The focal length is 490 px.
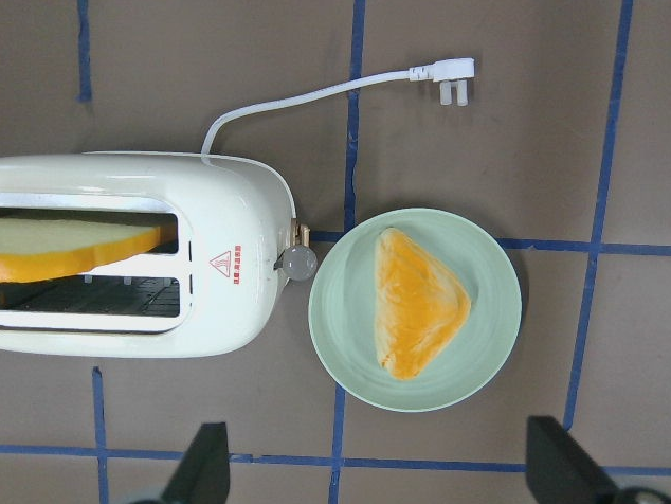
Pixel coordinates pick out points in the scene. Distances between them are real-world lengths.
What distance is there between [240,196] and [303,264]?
6.3 cm

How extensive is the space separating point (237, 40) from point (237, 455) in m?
0.409

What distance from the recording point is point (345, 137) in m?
0.450

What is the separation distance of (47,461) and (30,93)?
1.221ft

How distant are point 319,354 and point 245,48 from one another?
0.287 metres

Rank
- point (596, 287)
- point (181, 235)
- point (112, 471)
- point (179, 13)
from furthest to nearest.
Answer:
point (112, 471)
point (596, 287)
point (179, 13)
point (181, 235)

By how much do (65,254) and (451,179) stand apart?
32.8 cm

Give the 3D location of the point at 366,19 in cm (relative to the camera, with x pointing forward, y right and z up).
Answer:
(43.0, 2.8, 20.5)

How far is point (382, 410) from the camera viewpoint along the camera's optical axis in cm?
50.3

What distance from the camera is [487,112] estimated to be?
17.53 inches

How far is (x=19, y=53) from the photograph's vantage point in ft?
1.434

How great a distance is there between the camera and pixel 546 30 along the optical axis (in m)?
0.431

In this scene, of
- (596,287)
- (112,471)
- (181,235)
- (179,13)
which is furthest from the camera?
(112,471)

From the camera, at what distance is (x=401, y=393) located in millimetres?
484

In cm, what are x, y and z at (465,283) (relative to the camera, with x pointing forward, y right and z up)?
(47.1, 12.5, -3.0)

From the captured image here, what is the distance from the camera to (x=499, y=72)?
0.438m

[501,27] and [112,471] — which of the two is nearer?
[501,27]

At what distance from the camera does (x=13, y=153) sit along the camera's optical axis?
45.4 cm

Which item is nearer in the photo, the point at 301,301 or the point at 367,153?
the point at 367,153

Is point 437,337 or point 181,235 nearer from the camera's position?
point 181,235

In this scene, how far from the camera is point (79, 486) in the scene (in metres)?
0.523

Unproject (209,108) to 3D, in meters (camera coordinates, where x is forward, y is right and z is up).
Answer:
(0.445, -0.115, 0.131)

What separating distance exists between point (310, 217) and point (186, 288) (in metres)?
0.172
